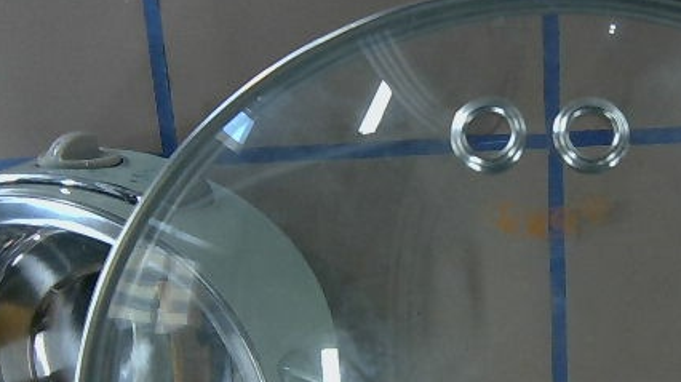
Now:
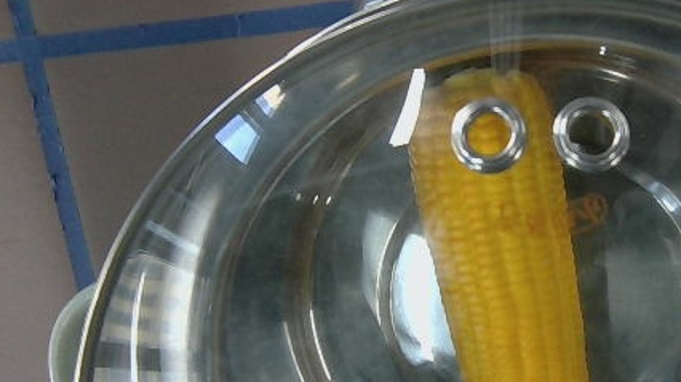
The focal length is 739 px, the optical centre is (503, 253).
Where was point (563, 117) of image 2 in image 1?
moved
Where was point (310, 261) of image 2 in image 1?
out of view
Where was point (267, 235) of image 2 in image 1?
out of view
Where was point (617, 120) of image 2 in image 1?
moved
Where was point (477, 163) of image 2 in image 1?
moved
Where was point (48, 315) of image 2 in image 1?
out of view
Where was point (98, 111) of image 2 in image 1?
out of view
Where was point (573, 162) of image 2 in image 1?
moved
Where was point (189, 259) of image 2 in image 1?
out of view
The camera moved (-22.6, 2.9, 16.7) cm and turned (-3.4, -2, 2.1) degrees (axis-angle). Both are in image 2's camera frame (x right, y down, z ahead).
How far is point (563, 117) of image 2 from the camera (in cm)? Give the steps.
In image 1: it moved, so can't triangulate
Depth by eye ≈ 22.7 cm
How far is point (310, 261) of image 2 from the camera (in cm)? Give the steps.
In image 1: out of view, so can't triangulate
Depth by eye ≈ 25.6 cm
